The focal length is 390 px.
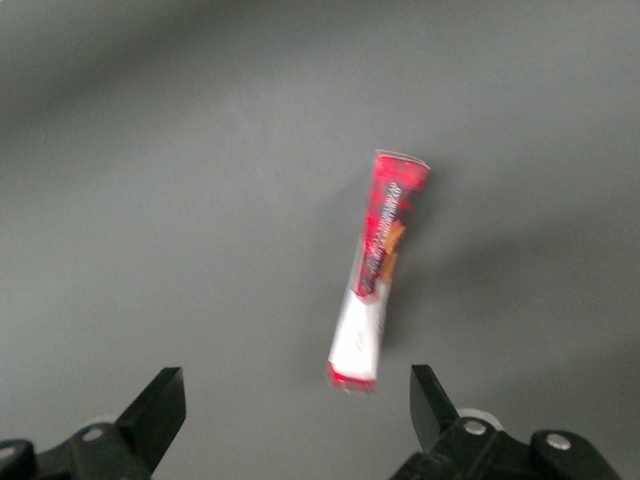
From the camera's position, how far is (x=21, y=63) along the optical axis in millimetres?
422

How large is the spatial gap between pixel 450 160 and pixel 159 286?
355mm

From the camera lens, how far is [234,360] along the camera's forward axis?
1.526 ft

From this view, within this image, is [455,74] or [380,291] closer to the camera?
[380,291]

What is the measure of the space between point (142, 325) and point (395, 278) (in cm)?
30.8

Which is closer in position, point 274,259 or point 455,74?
point 455,74

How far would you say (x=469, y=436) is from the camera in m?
0.100

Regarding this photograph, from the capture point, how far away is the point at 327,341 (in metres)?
0.446

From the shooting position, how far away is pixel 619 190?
37.9 centimetres

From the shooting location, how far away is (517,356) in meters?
0.424

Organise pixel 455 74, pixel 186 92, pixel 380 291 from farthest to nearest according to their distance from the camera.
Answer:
1. pixel 186 92
2. pixel 455 74
3. pixel 380 291

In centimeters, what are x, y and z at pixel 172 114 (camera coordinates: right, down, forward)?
(-16.1, -14.0, 41.4)

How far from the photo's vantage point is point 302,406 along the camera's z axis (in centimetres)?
46.7

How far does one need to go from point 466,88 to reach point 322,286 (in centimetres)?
25.0

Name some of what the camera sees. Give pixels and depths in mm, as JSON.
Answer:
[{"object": "box", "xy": [379, 262], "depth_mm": 326}]

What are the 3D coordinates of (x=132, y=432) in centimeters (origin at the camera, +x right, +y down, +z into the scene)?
(-5.5, 5.4, 11.2)

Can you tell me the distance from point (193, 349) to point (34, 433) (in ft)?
0.888

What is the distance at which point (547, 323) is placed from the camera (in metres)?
0.413
